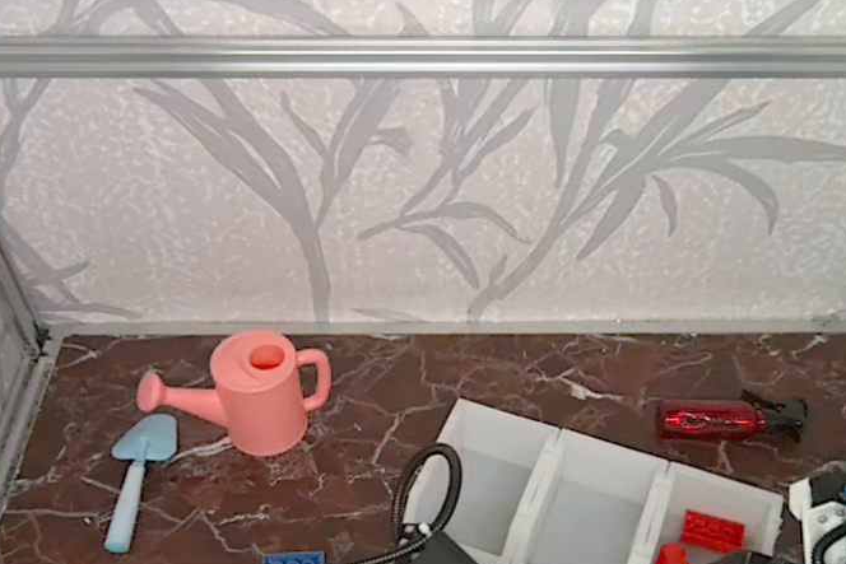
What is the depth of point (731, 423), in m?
1.08
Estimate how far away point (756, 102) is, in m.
1.03
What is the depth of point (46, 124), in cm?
103.8
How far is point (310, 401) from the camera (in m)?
1.13
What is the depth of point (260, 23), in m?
0.96
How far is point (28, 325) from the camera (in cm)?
123.4
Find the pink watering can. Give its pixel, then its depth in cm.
(265, 390), 102.6 cm
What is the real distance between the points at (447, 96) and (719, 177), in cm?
33.7
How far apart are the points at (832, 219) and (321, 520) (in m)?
0.72
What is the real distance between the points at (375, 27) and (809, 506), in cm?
62.7
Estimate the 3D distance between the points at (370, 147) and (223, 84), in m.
0.17
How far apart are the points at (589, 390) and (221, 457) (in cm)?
45.6
